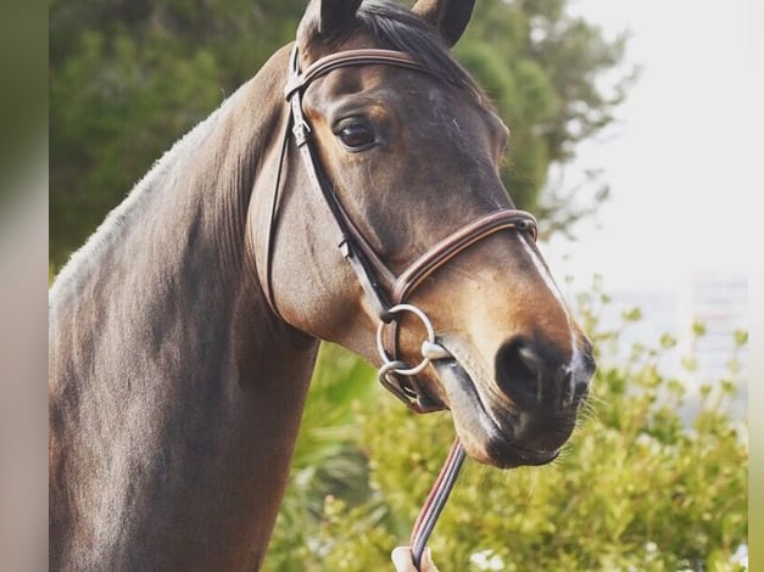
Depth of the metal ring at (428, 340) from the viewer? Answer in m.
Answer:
1.48 metres
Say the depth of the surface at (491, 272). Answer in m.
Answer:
1.45 metres
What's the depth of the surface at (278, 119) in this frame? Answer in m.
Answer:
1.65 metres
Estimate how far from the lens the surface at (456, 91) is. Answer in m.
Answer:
1.57 metres
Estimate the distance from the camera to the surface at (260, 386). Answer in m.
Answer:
1.62 metres
